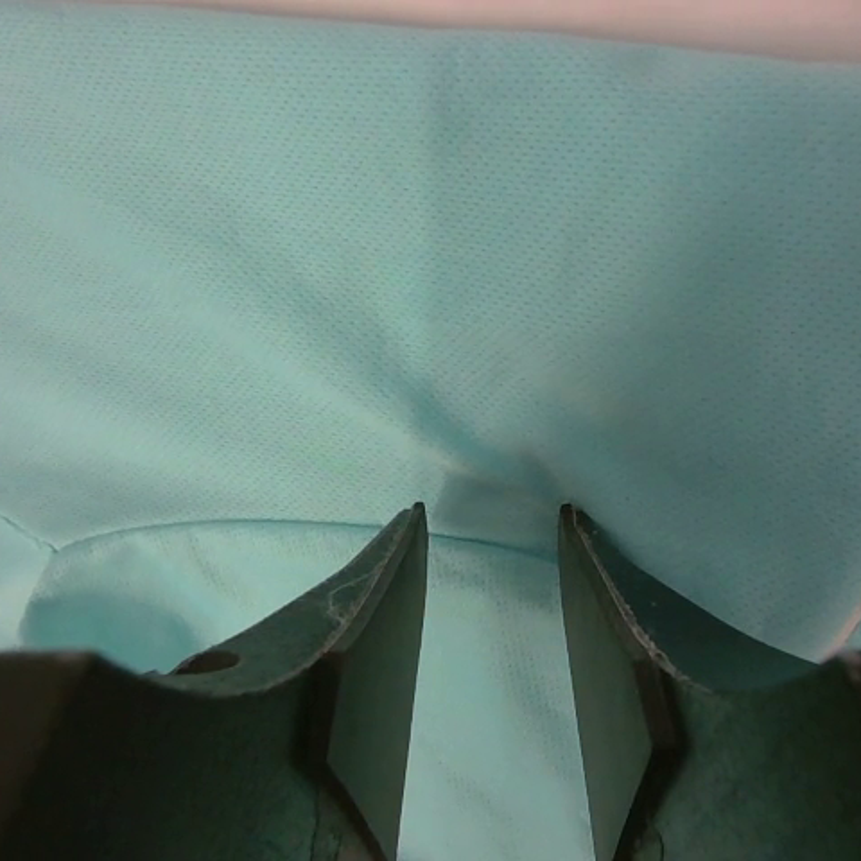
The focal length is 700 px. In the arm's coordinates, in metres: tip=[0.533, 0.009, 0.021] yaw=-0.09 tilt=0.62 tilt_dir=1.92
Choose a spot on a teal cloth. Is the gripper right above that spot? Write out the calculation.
Teal cloth: pixel (282, 278)
Where the gripper would land: (508, 505)
Gap right in the picture ~ -0.048 m
Gap up in the picture ~ 0.051 m
Picture right, in the arm's axes = (cos(yaw), sin(yaw)) = (cos(-0.09), sin(-0.09)) = (0.996, -0.090)
Picture up, in the arm's axes = (-sin(yaw), cos(yaw)) = (0.090, 0.996)
Move = gap right * picture right + gap up * picture up = -0.048 * (0.996, -0.090) + 0.051 * (0.090, 0.996) = (-0.043, 0.055) m
New position = tip + move = (0.533, 0.009) + (-0.043, 0.055) = (0.490, 0.064) m
Distance to move = sqrt((-0.043)**2 + 0.055**2) = 0.070 m
Lined up (within 0.02 m)? 0.070 >= 0.02, so no
